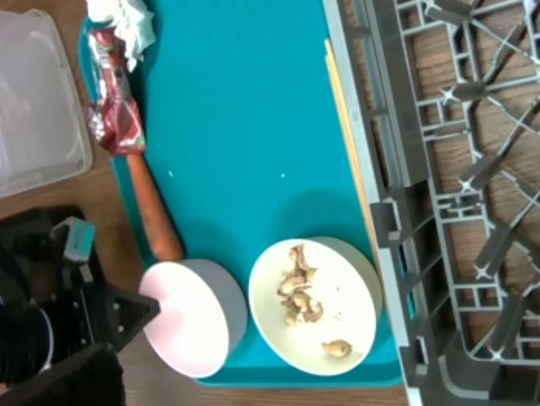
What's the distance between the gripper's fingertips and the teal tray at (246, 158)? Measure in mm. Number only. 398
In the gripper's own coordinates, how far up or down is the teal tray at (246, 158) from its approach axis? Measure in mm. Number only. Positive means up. -101
